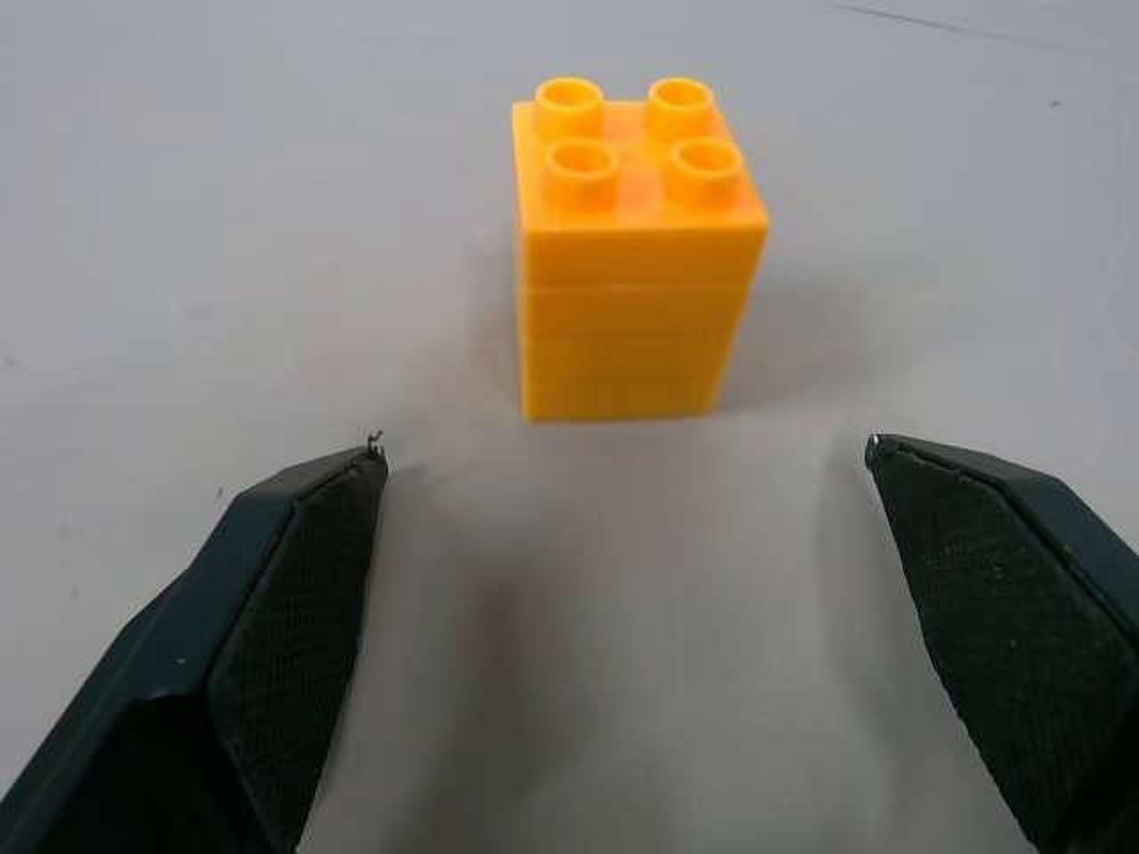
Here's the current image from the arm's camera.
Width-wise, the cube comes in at 3.0 cm.
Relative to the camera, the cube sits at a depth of 8.8 cm.
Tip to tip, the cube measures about 4.6 cm.
